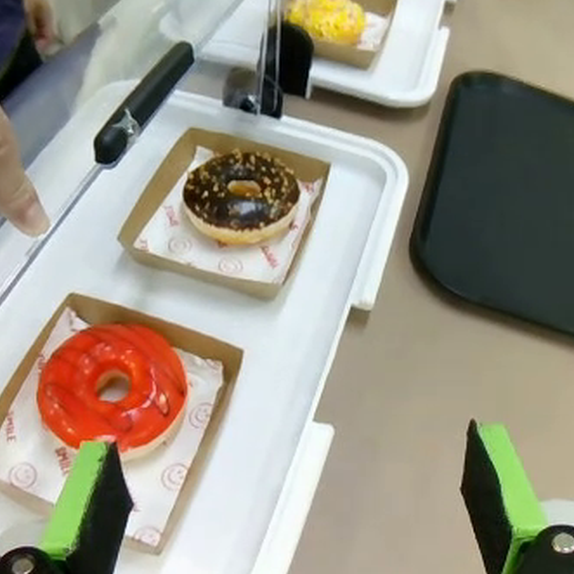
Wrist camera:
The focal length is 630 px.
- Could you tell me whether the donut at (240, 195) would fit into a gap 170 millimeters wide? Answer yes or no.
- yes
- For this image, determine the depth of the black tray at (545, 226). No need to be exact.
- about 537 millimeters
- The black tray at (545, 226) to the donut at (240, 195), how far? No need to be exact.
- about 284 millimeters
